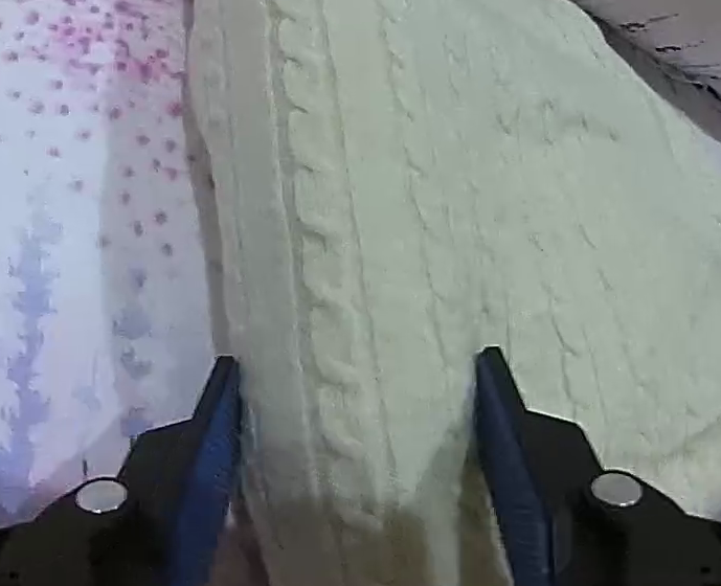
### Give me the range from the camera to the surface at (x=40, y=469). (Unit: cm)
11.0 cm

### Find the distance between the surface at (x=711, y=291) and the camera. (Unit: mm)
201 mm

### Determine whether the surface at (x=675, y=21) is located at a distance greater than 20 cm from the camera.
yes

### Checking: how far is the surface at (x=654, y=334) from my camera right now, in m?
0.165 m

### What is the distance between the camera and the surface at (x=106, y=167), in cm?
14.2 cm

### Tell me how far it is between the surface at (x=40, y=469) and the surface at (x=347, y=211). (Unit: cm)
7.7 cm

